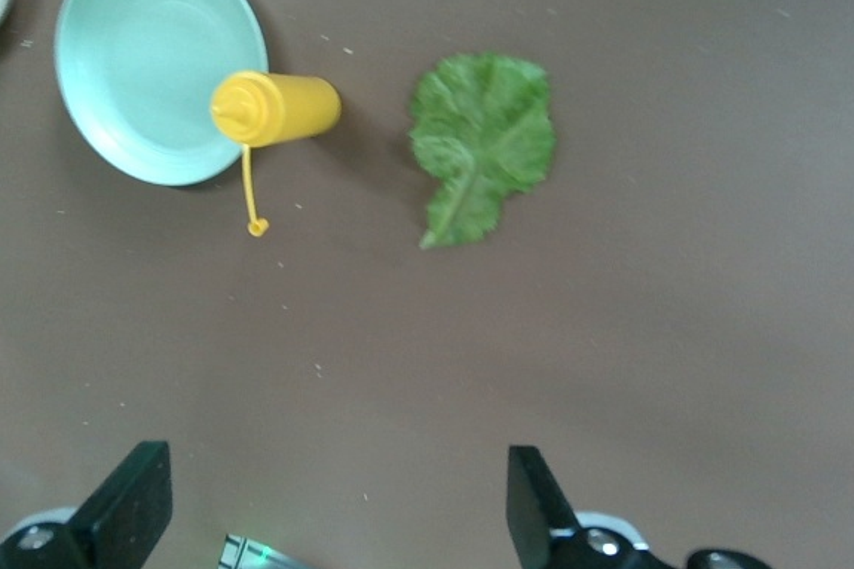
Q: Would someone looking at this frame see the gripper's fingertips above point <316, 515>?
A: Yes.
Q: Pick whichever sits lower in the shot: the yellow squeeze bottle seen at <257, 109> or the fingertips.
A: The fingertips are lower in the shot.
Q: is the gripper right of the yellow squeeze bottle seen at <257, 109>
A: Yes.
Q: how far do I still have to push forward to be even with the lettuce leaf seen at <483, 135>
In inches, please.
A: 12.4 in from the fingertips.
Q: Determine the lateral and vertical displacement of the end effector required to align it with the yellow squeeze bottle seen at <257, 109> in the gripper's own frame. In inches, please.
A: Go 2.5 in to the left and 4.8 in up.
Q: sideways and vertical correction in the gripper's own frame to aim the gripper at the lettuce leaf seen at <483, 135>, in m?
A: The sideways and vertical offset from the gripper's axis to the lettuce leaf seen at <483, 135> is 0.095 m to the right and 0.115 m up.
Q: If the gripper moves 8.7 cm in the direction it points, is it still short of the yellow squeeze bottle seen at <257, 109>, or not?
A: Yes.
